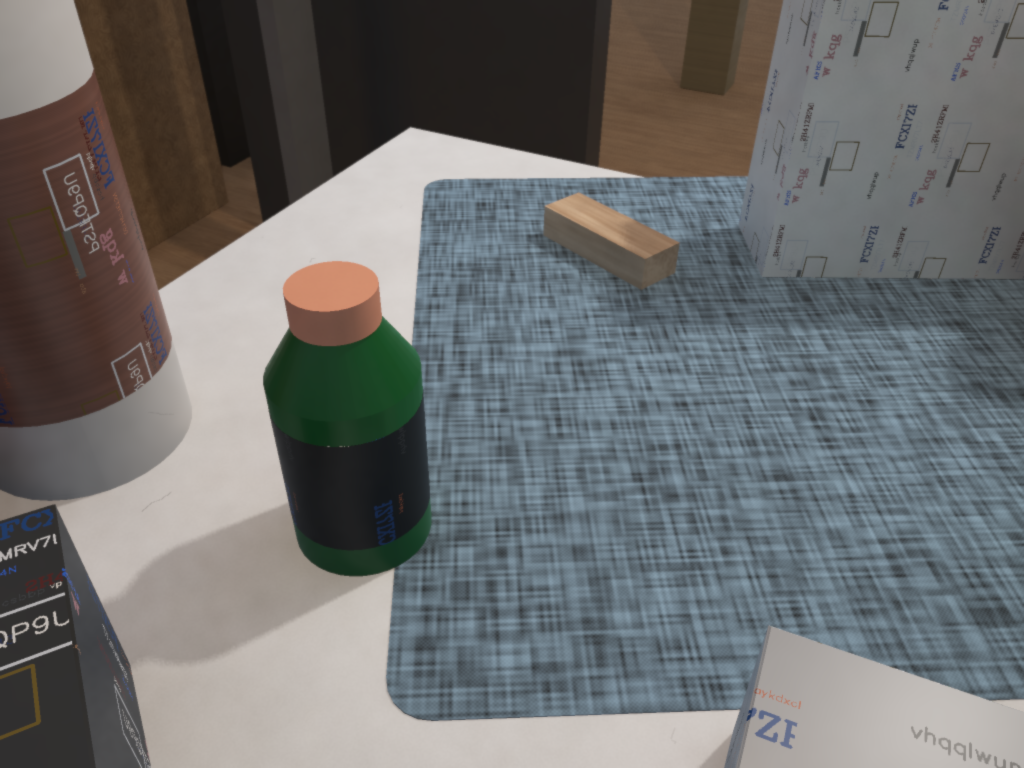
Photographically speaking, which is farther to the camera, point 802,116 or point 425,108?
point 425,108

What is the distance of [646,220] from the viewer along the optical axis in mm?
541

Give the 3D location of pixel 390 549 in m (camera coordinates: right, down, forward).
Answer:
(-0.045, 0.061, 0.313)

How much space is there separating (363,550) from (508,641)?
0.203 feet

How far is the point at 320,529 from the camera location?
30.3cm

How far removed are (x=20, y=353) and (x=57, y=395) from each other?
0.072ft

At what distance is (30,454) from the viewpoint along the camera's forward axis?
12.95 inches

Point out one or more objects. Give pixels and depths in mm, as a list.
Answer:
- bottle (349,424): 270 mm

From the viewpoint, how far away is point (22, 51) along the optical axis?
0.841ft

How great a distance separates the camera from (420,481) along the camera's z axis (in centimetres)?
30.9

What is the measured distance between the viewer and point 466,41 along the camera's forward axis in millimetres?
1507

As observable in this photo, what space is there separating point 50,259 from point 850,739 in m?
0.286

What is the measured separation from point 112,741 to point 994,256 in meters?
0.488

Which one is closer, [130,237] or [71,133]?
[71,133]

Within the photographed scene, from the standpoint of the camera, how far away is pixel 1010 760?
20.5cm

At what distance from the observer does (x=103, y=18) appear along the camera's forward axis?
1.663 m

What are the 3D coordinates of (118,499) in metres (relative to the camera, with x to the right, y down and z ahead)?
(-0.161, 0.047, 0.346)

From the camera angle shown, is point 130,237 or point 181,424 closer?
point 130,237
